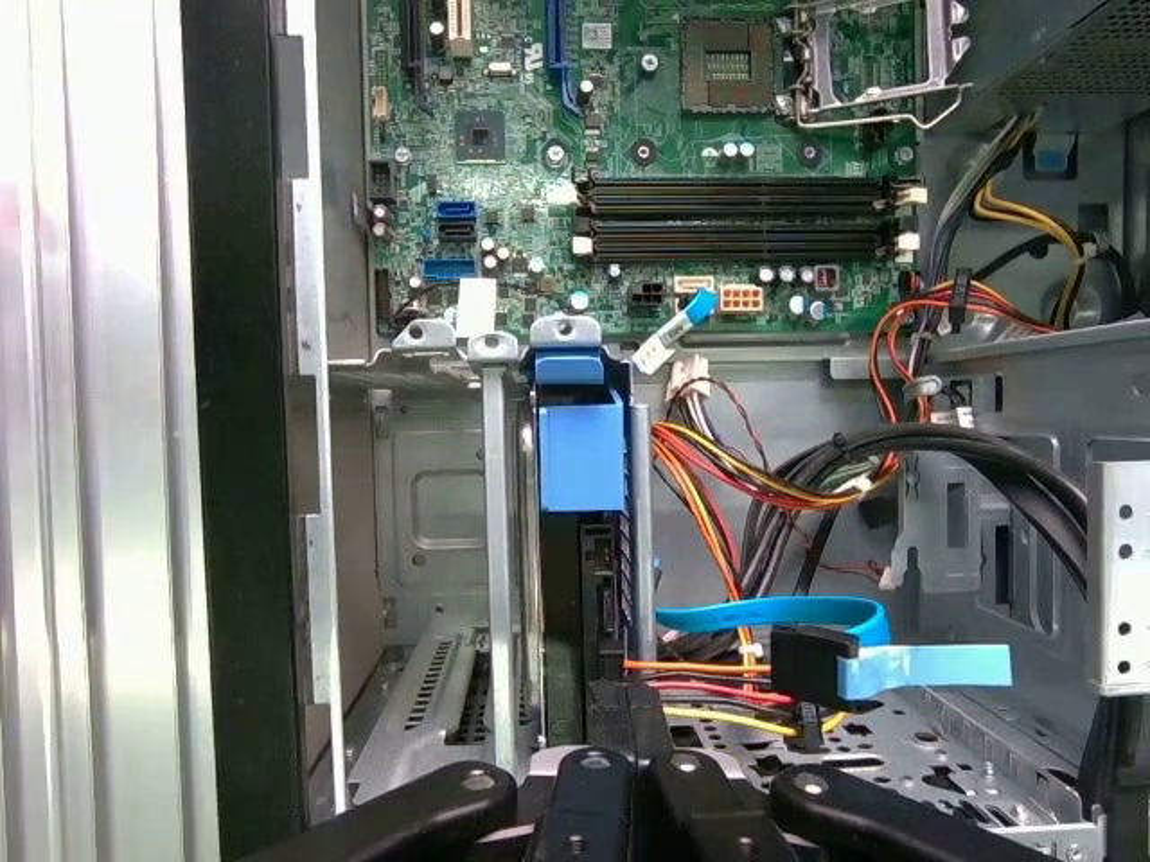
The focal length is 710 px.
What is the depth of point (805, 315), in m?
0.322
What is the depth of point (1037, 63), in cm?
26.6
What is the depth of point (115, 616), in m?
0.329
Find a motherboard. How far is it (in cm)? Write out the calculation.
Position in the image: (584, 157)
Edge pixels: (371, 169), (915, 169)
Span in pixels = 915 - 371 = 544 px
True span ≈ 24.5 cm
Distance from the camera = focal length × true span / span in pixels = 710 × 24.5 / 544 = 32.0 cm
